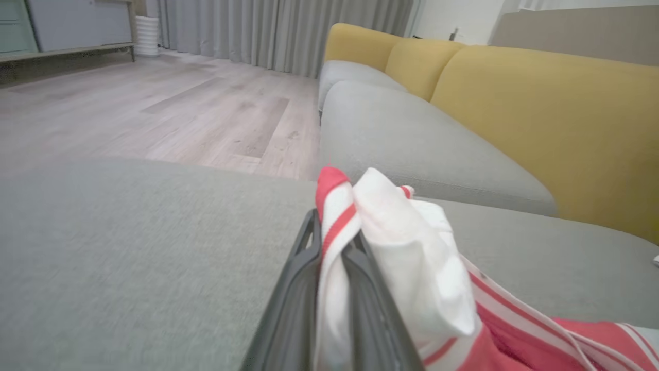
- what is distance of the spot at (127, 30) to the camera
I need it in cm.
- 203.2 centimetres
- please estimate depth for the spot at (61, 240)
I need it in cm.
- 18.9 centimetres
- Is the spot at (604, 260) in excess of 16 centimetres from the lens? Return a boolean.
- true
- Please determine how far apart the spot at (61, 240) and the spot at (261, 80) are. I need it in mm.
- 2701 millimetres
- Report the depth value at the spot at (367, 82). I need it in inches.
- 58.2 inches
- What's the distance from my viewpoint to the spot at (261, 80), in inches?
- 100.3 inches
